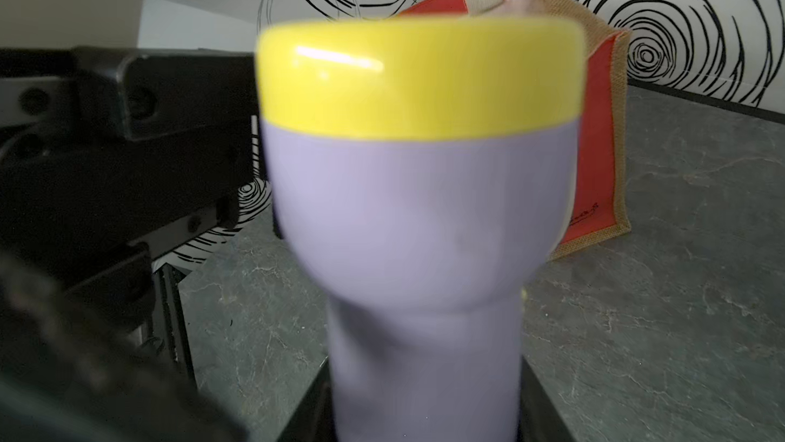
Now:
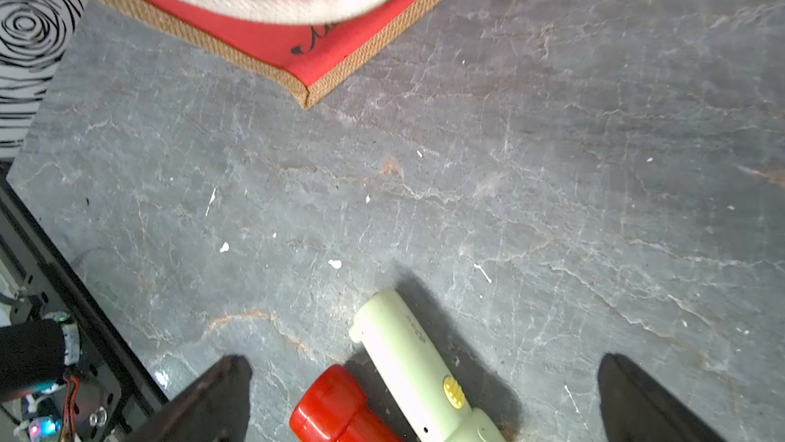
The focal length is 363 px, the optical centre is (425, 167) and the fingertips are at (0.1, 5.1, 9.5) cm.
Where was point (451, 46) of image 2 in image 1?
[538, 300]
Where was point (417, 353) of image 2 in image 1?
out of view
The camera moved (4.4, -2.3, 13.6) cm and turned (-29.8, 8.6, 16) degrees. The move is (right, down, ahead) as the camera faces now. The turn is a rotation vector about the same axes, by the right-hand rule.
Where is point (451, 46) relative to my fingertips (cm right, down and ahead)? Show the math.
In image 1: (538, 300)
Lens distortion: small, but non-square pixels can throw off triangulation
Depth: about 27.6 cm
Right of the camera: about 2.0 cm
Down from the camera: about -8.6 cm
From the fingertips = (right, down, depth) - fingertips = (2.0, -8.6, 27.6) - (0.1, 5.1, 9.5) = (1.9, -13.7, 18.1) cm
Would closing now pinch that exact spot? no
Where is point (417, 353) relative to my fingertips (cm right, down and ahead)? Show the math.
In image 1: out of view, so can't triangulate
Depth: about 22.2 cm
Right of the camera: about -0.5 cm
Down from the camera: about 10.6 cm
From the fingertips = (right, down, depth) - fingertips = (-0.5, 10.6, 22.2) - (0.1, 5.1, 9.5) = (-0.6, 5.5, 12.7) cm
Would closing now pinch that exact spot? no
